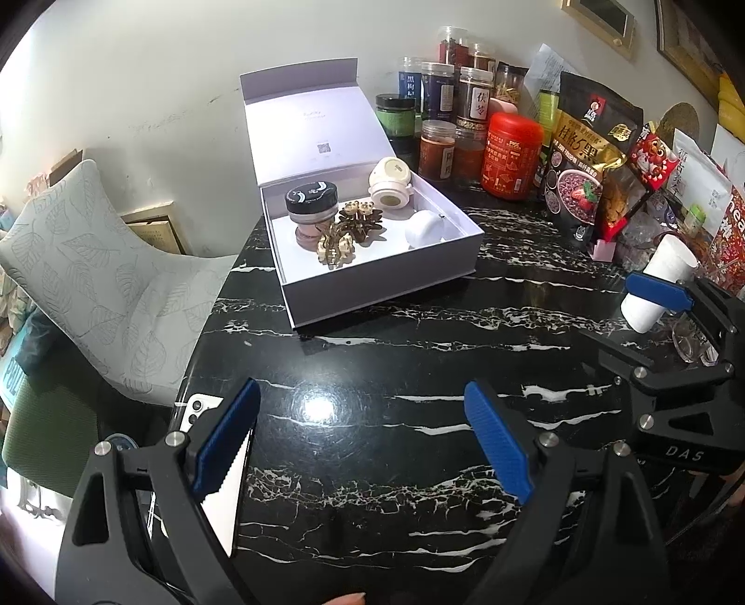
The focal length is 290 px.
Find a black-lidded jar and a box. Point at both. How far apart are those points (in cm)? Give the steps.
Black-lidded jar: pixel (311, 205), depth ≈ 32.5 cm
Box: pixel (311, 123), depth ≈ 41.9 cm
Difference across the image ≈ 19.0 cm
Depth difference = 41.9 − 32.5 = 9.4 cm
Straight-line distance = √(difference across the image² + depth difference²) = √(19.0² + 9.4²) = 21.2 cm
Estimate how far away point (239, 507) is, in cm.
16.8
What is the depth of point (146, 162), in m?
0.609
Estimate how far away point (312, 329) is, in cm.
28.6
